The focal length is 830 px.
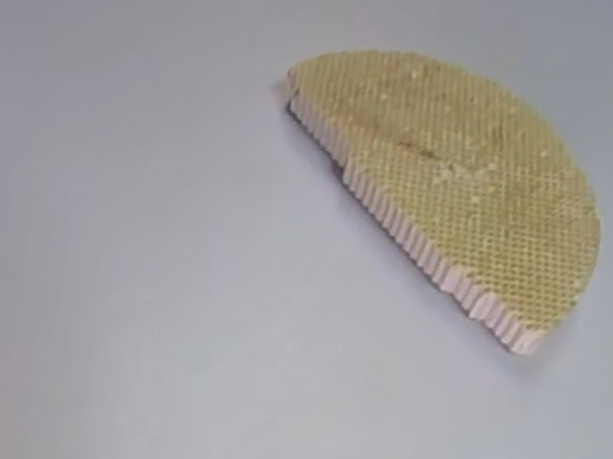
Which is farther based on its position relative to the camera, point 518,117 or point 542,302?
point 518,117

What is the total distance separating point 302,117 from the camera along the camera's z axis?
0.603 ft

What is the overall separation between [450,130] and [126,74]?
0.322 metres

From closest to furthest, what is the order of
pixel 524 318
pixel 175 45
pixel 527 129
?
pixel 524 318, pixel 527 129, pixel 175 45

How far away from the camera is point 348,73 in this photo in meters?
0.183

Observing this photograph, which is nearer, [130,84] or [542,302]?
[542,302]

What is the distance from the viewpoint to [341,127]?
6.97 inches

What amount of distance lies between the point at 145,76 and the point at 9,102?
8.1 centimetres

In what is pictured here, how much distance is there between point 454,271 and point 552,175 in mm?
33

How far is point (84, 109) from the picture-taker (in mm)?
480

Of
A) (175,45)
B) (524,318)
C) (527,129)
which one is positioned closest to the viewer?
(524,318)

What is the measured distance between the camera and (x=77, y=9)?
427mm

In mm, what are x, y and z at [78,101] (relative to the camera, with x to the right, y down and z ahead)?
(-132, -74, 472)

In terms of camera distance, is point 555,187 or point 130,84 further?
point 130,84

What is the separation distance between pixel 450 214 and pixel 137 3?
31.3cm

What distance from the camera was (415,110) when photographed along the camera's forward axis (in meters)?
0.180

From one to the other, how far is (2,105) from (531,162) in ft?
1.218

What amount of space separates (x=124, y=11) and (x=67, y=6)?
30 millimetres

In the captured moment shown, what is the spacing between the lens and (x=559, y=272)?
0.160 m

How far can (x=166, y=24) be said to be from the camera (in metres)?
0.442

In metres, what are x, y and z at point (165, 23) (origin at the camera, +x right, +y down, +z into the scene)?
(-0.076, -0.111, 0.441)

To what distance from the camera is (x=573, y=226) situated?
0.167m

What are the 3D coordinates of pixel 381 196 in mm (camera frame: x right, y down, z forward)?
(15, -7, 168)
